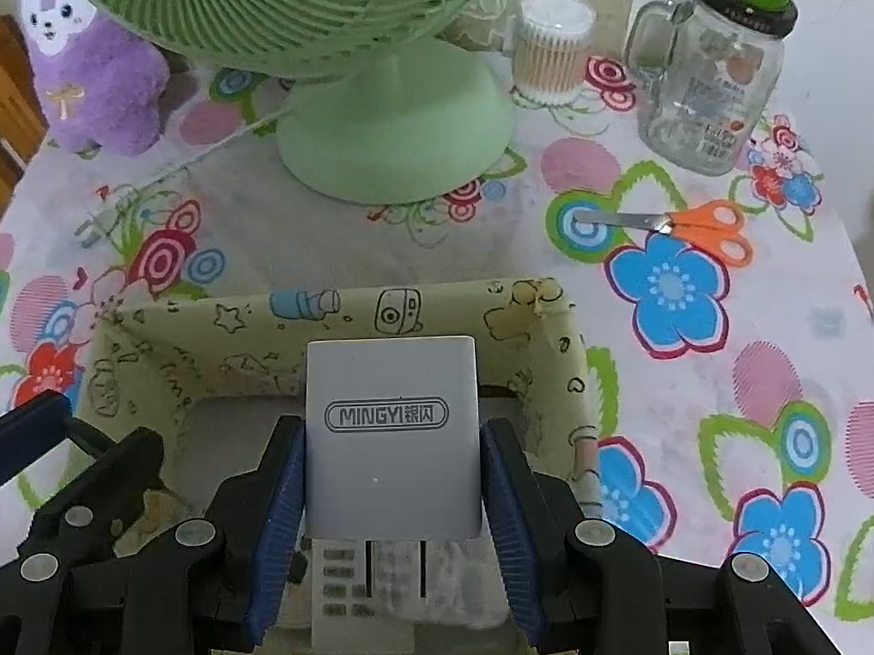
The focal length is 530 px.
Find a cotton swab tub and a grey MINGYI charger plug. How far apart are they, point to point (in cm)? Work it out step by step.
Cotton swab tub: pixel (552, 51), depth ~ 33.1 cm
Grey MINGYI charger plug: pixel (391, 399), depth ~ 11.4 cm
Difference in the image plane ~ 22.6 cm
Depth difference = 33.1 - 11.4 = 21.7 cm
Straight-line distance = sqrt(difference in the image plane**2 + depth difference**2) = sqrt(22.6**2 + 21.7**2) = 31.3 cm
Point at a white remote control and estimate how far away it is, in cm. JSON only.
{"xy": [351, 603], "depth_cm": 19.6}
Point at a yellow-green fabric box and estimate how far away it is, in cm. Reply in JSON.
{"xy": [242, 325], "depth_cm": 20.3}
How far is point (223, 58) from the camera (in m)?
0.224
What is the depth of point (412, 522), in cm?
10.7
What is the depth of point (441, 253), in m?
0.318
